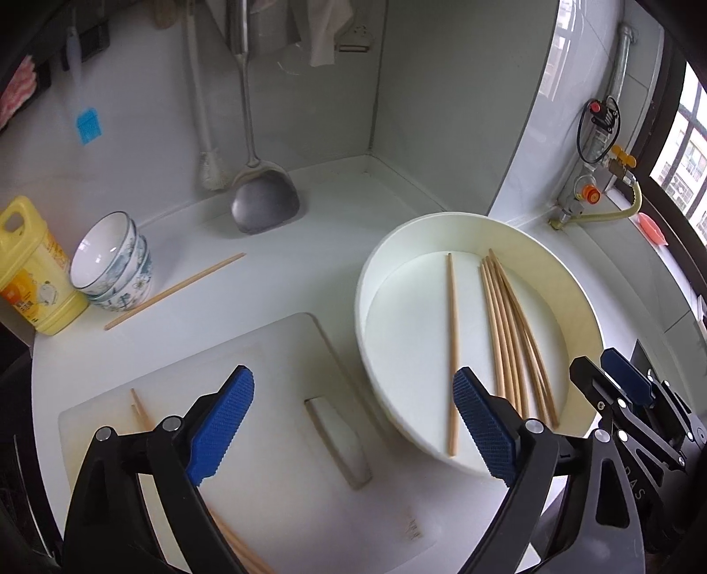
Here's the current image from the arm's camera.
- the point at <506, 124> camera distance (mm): 227
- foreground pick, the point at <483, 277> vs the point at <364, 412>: point at <364, 412>
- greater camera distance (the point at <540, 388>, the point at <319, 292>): point at <319, 292>
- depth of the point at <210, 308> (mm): 298
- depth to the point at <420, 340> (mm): 267
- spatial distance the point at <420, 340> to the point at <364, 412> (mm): 91
